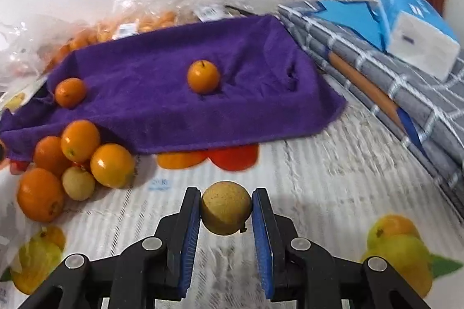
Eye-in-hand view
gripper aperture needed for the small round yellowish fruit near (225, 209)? 2 centimeters
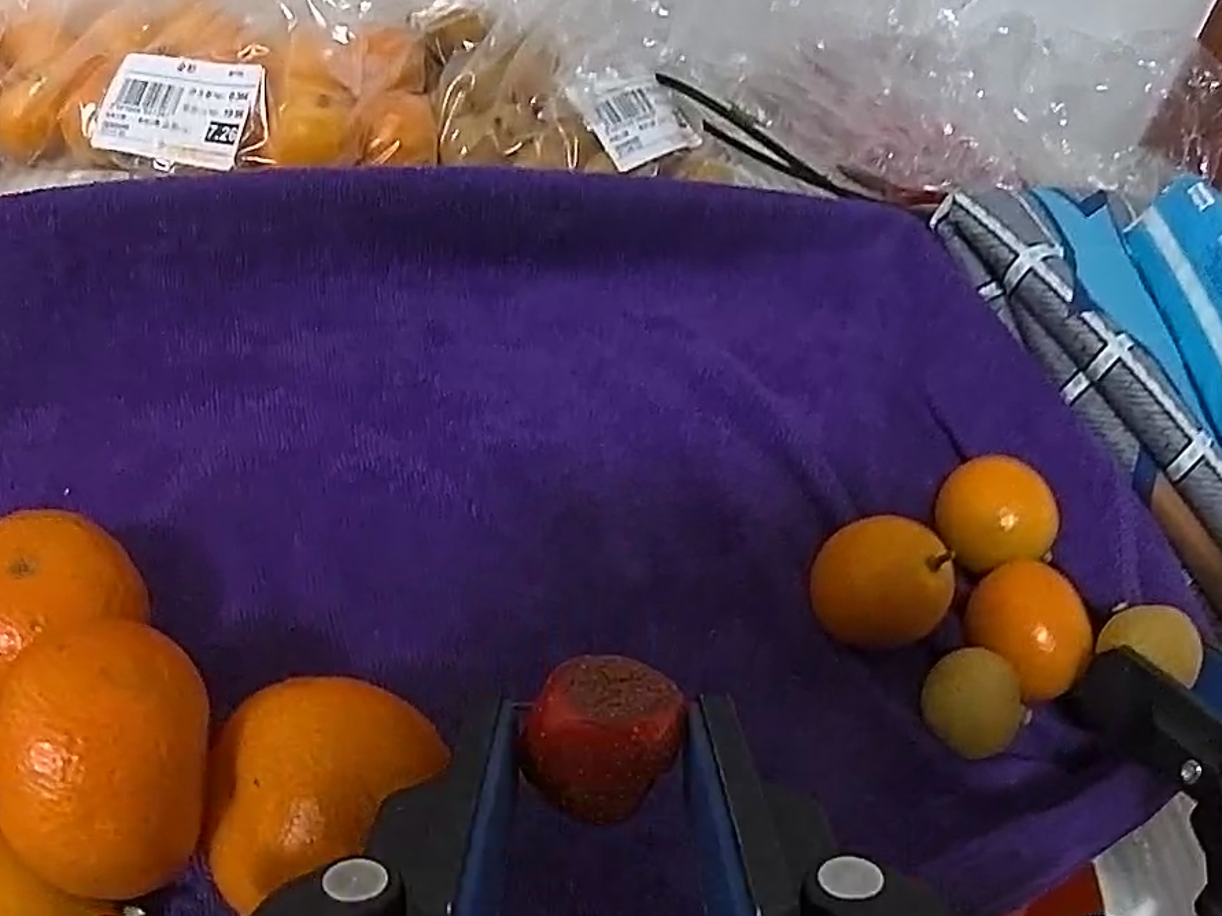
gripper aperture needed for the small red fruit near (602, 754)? 2 centimeters
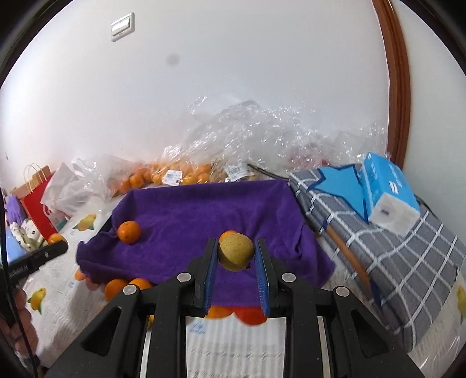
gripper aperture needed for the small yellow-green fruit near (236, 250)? 2 centimeters
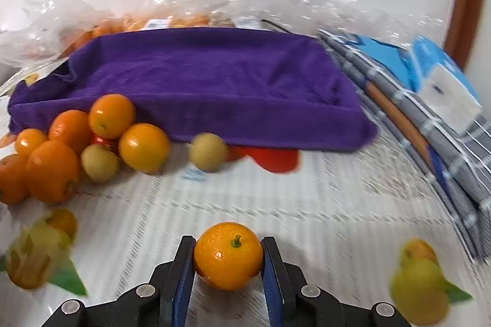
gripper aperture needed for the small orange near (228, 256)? 3 centimeters
